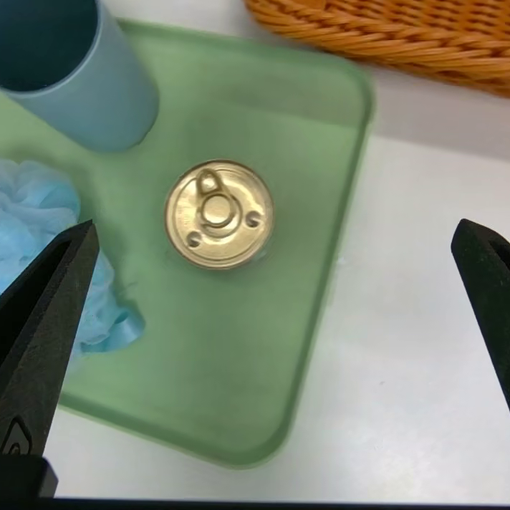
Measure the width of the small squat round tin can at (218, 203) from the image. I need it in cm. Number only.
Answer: 6.4
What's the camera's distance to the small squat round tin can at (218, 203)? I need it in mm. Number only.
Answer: 276
